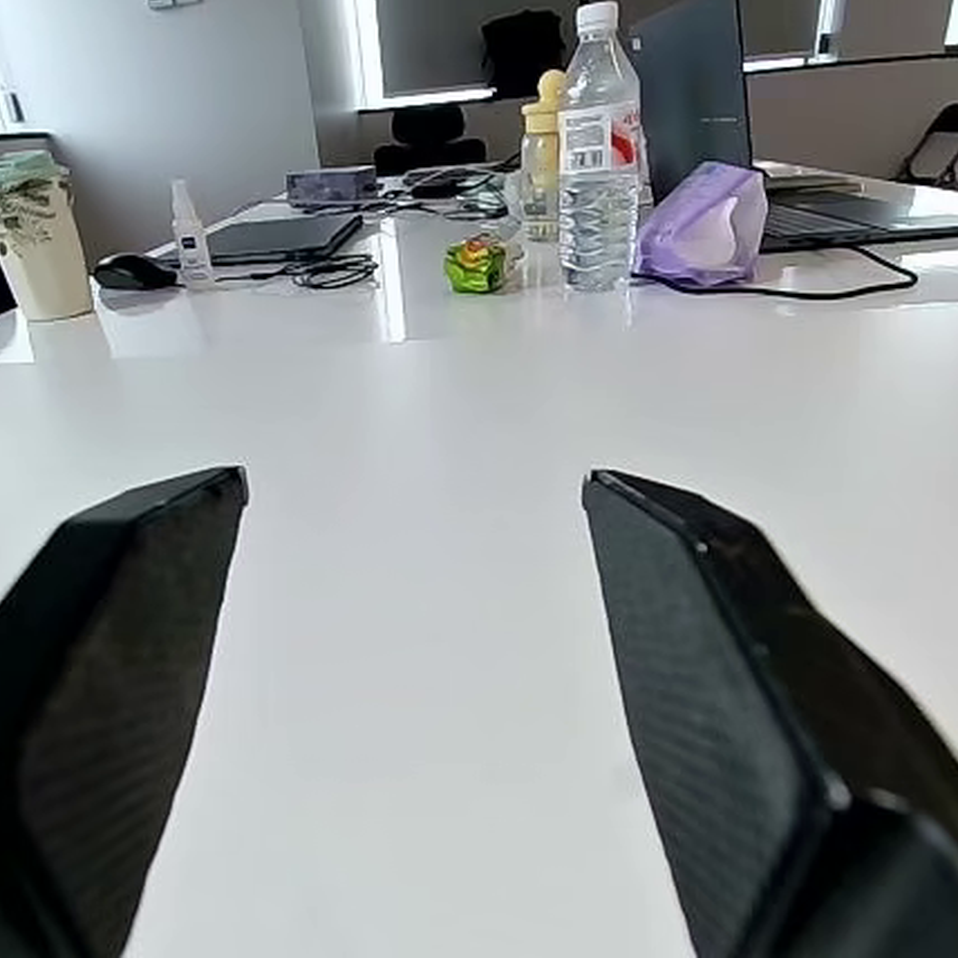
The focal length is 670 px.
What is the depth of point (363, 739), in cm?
19.4
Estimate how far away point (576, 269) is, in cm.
62.2
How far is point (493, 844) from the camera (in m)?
0.16
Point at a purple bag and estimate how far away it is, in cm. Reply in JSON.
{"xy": [701, 240], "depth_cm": 57.5}
